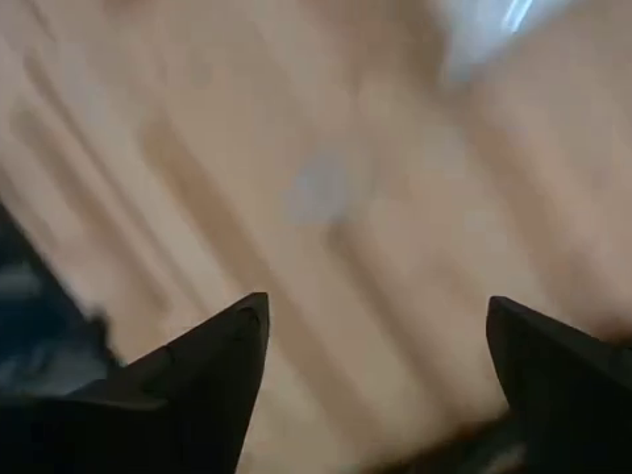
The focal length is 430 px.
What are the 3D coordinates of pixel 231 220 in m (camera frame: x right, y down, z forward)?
(-0.071, -0.014, 0.363)

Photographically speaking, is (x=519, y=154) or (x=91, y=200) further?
(x=91, y=200)

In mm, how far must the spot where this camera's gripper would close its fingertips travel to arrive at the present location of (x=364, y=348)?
269

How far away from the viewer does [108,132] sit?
365mm

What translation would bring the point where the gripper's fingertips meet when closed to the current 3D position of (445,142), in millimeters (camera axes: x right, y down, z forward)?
(82, -90, 210)

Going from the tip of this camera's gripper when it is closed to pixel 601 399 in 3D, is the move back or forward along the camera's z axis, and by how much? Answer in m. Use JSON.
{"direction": "back", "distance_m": 0.044}

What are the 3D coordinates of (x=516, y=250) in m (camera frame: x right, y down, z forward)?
(0.157, 0.011, 0.324)

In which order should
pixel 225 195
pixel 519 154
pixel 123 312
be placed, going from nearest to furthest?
pixel 519 154 < pixel 225 195 < pixel 123 312

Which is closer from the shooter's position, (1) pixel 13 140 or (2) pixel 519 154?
(2) pixel 519 154

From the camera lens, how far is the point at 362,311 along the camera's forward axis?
1.177ft

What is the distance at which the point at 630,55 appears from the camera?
0.28 metres

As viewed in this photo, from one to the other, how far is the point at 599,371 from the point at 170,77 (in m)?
0.36

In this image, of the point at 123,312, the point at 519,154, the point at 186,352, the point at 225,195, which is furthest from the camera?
the point at 123,312

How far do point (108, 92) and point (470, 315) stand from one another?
0.35 metres

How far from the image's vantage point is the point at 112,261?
391 mm

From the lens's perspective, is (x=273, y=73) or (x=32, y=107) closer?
(x=273, y=73)

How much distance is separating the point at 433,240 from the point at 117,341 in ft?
1.00

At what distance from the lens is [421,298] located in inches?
13.64

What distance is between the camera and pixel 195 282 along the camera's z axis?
0.38m

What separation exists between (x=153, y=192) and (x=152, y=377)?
0.33 meters

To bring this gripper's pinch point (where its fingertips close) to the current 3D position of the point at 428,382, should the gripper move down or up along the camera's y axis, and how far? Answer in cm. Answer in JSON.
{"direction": "down", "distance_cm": 10.6}

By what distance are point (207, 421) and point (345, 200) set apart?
28.0cm

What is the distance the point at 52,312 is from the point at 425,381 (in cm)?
34.7

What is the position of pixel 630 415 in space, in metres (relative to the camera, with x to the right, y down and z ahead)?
(0.045, 0.026, 0.058)

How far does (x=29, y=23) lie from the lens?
357mm

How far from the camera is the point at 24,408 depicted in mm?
36

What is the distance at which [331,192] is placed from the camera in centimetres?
34.1
